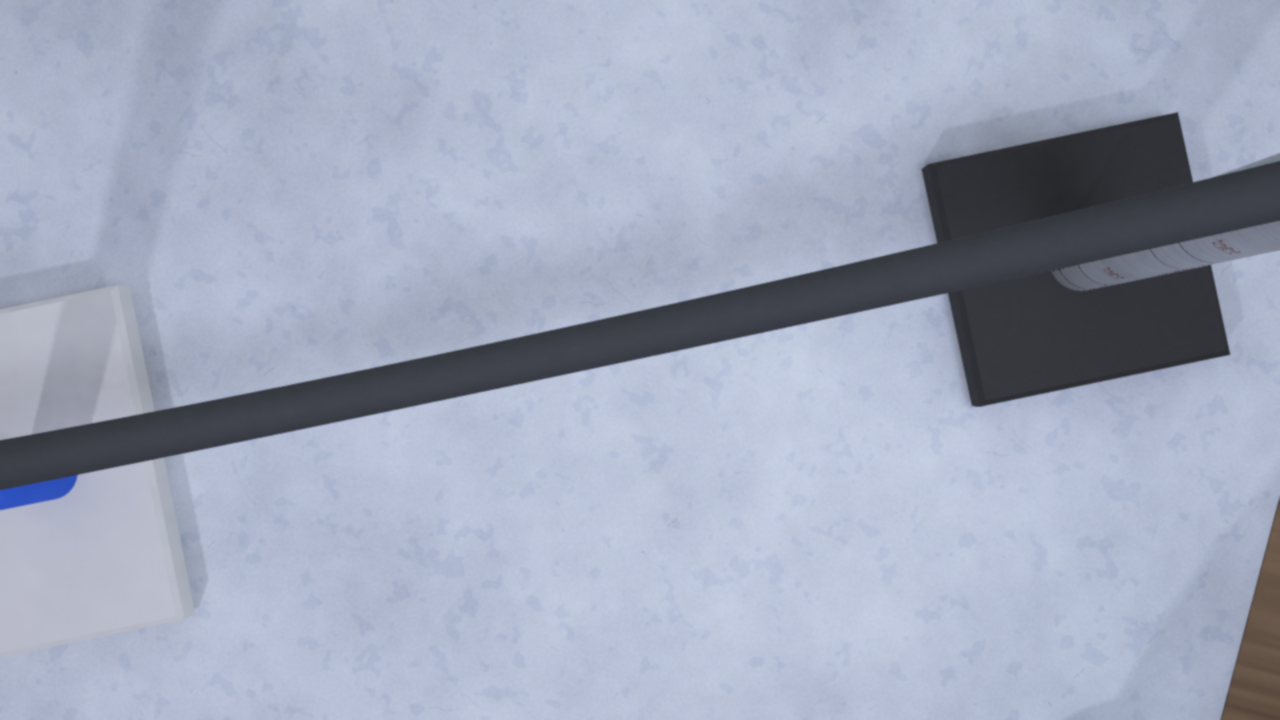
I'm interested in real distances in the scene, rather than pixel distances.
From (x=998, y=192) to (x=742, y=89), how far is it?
0.328ft

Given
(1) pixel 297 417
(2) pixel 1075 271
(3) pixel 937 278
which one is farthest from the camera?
(2) pixel 1075 271

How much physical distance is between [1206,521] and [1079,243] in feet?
0.80

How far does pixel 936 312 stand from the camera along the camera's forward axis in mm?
464

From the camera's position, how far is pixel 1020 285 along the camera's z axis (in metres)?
0.45

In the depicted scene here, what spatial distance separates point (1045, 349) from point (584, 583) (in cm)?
18.6

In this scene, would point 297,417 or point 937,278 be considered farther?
point 297,417

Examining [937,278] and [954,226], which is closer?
[937,278]

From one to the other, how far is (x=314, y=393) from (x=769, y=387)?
0.20 metres

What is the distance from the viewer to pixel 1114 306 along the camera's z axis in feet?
1.47

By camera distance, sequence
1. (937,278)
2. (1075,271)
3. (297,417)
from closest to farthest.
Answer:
(937,278)
(297,417)
(1075,271)

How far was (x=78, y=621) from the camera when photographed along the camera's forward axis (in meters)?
0.45

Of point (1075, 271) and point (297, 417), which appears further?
point (1075, 271)

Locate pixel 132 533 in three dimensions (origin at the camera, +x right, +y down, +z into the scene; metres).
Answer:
(-0.181, 0.062, 0.449)

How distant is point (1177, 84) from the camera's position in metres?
0.47

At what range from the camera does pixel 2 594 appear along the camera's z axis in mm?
448

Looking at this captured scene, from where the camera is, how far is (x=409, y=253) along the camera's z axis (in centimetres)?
46.5

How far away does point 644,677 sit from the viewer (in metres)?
0.46

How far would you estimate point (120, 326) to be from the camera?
45.1 cm

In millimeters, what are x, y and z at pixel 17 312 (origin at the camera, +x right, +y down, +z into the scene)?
(-222, -17, 450)

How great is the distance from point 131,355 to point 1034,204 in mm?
327

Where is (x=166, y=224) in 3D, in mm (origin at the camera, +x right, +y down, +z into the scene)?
(-175, -50, 466)

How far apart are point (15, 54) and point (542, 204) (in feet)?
0.67
